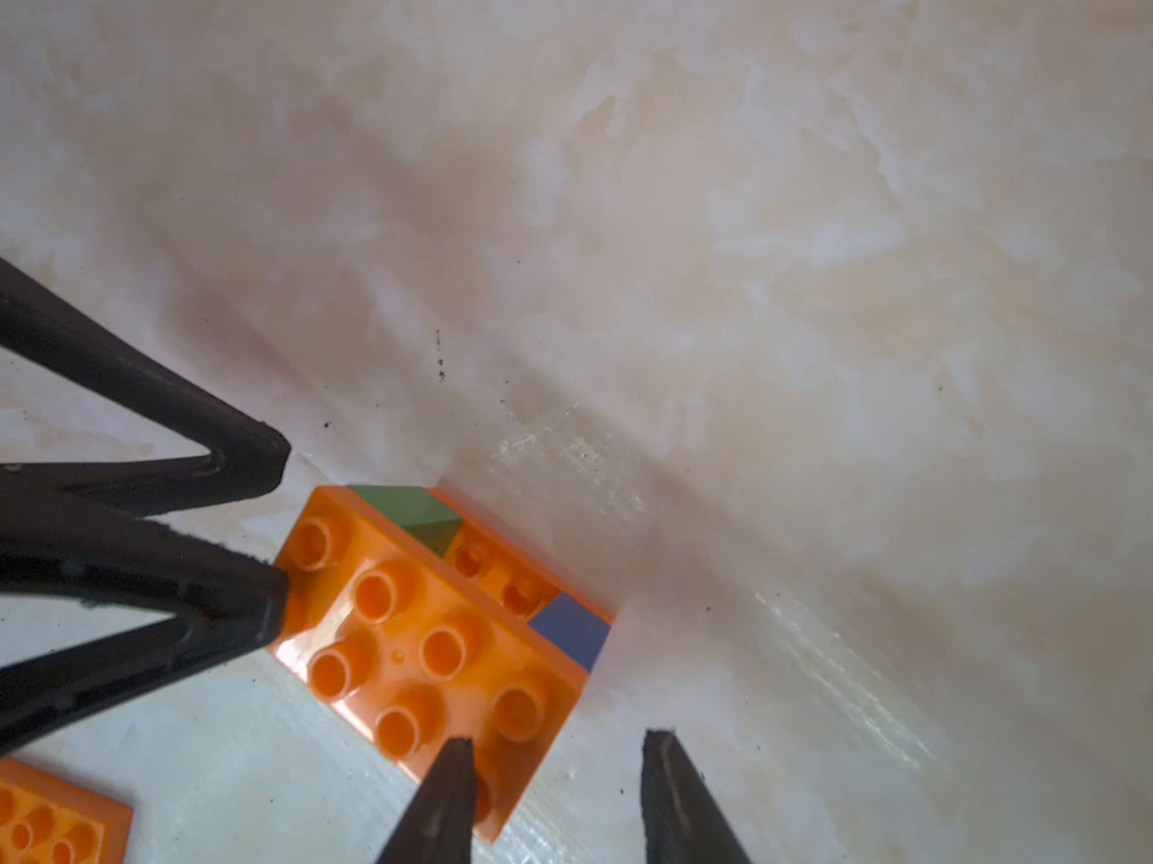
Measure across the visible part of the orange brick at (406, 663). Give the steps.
Physical size ≈ 3.3 cm
Edge pixels: (362, 733), (461, 576)
Size in pixels = √((461 - 362)² + (733 - 576)²) = 186 px
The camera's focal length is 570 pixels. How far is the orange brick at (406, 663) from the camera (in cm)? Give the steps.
Depth = focal length × physical size / size in pixels = 570 × 3.3 / 186 = 10.1 cm
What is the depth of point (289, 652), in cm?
11.1
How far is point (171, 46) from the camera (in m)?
0.201
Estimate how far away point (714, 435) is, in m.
0.156
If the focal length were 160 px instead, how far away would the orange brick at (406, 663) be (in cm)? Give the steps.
Depth = focal length × physical size / size in pixels = 160 × 3.3 / 186 = 2.8 cm
